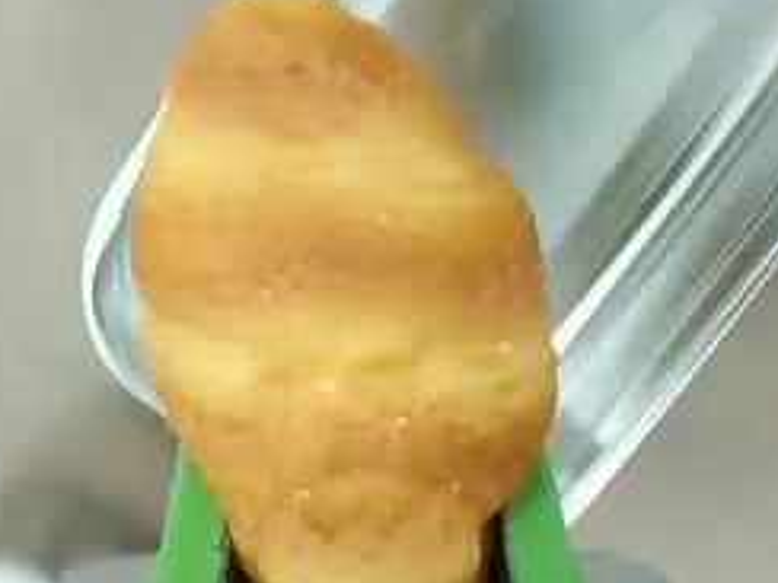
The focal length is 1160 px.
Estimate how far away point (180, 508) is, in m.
0.121
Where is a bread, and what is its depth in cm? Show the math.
Location: (336, 256)
Endpoints: (167, 402), (548, 344)
Span in the image = √((548 - 167)² + (402 - 344)²) = 385 px
True span ≈ 4.1 cm
Depth = focal length × true span / span in the image = 1160 × 4.1 / 385 = 12.4 cm
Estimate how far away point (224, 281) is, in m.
0.115
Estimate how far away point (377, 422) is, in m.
0.115
